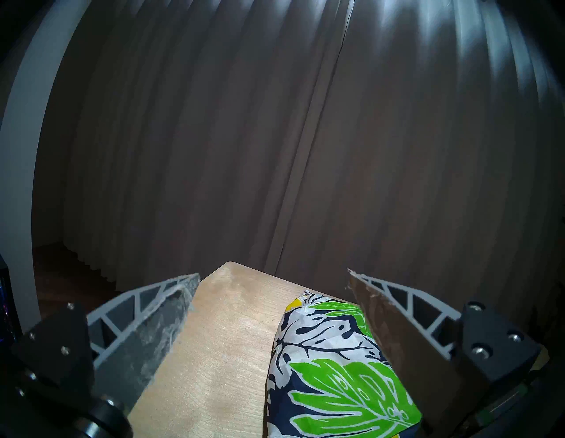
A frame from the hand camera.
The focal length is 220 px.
In the actual world, the spot at pixel (380, 126) is how far from the spot at pixel (364, 208)? Round it.
I'd say 0.41 m.
distance camera the spot at pixel (143, 236)
Round it.
Around 1.26 m.
The spot at pixel (308, 72): less than 2 m from camera?
yes
I want to know how far the spot at pixel (364, 208) is from the camera. Round it.
Maybe 1.03 m.
